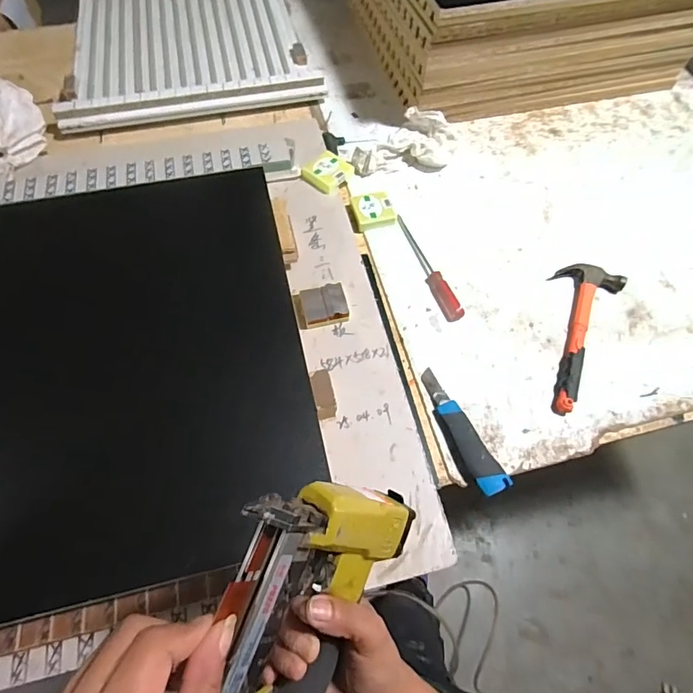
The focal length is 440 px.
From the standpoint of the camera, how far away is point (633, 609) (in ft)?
3.92

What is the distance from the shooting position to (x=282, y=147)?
0.75 m

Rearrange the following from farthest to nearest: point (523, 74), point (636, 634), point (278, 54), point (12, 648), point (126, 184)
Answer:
1. point (636, 634)
2. point (278, 54)
3. point (523, 74)
4. point (126, 184)
5. point (12, 648)

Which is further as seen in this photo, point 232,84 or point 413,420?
point 232,84

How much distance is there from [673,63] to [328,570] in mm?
1116

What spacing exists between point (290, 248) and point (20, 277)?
0.37 m

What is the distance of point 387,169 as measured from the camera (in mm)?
795

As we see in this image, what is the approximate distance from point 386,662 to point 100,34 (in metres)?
1.27

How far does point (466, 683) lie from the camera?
3.499 ft

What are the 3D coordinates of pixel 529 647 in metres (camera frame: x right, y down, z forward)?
(0.477, 0.783, 1.139)

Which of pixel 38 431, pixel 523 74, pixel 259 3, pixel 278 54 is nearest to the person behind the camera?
pixel 38 431

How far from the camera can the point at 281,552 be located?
248 millimetres

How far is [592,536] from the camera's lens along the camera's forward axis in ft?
4.18

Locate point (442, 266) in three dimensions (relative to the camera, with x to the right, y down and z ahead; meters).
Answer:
(0.153, -0.127, 0.698)

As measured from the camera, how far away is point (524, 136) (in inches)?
33.15

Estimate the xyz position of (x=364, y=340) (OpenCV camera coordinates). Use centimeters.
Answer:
(2.5, -0.9, 61.4)

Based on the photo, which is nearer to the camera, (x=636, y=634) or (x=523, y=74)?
(x=523, y=74)

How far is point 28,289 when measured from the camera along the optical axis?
605mm

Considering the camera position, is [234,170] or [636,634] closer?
[234,170]

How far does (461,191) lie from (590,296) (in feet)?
0.93

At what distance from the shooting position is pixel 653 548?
128.4 cm

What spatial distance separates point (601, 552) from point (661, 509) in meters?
0.25

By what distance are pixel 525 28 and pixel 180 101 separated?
62.6 cm
